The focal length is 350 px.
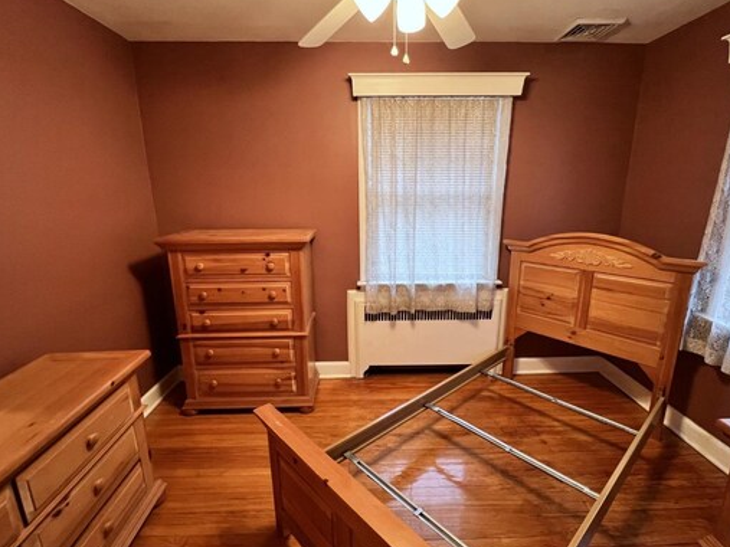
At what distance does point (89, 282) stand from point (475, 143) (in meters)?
2.47

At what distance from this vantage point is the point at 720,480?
1.67m

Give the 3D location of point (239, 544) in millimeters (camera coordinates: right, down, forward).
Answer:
(-522, 1145, 1470)

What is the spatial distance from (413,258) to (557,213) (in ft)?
3.66

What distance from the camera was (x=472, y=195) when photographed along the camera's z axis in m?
2.44

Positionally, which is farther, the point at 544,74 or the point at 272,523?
the point at 544,74

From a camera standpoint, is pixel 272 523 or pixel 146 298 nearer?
pixel 272 523

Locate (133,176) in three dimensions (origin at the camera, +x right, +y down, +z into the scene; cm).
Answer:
(-149, -62, 233)

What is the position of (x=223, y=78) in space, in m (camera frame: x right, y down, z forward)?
(-0.91, -1.27, 2.35)

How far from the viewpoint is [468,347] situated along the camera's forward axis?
2.66 m

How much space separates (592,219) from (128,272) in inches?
127

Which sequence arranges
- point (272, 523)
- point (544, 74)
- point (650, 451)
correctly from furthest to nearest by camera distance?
point (544, 74) → point (650, 451) → point (272, 523)

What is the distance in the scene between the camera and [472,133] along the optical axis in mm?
2349

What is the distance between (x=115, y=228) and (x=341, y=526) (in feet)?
6.84

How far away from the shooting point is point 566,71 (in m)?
2.31

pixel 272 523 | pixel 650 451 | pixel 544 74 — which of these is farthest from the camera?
pixel 544 74

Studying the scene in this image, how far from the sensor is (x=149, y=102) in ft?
7.85

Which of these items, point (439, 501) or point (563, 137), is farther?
point (563, 137)

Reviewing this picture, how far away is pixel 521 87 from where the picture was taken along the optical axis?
2251 mm

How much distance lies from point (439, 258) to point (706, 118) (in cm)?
167

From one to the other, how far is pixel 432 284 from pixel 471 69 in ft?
4.82

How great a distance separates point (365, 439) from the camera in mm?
1555

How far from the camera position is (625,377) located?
97.1 inches
